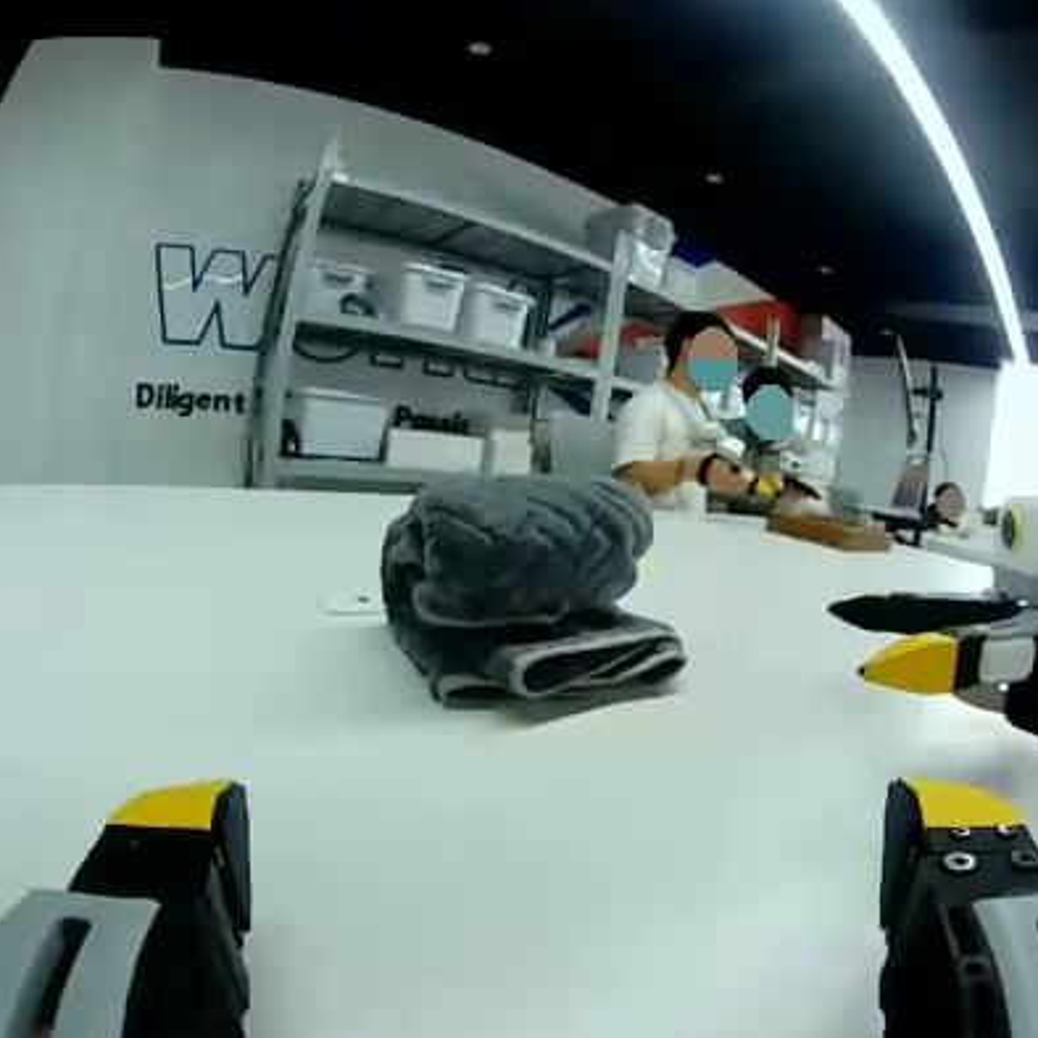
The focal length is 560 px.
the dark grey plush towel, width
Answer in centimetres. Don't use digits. fourteen centimetres
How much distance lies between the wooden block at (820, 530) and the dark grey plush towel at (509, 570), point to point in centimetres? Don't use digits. one hundred twenty-one centimetres
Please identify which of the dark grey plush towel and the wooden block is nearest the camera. the dark grey plush towel
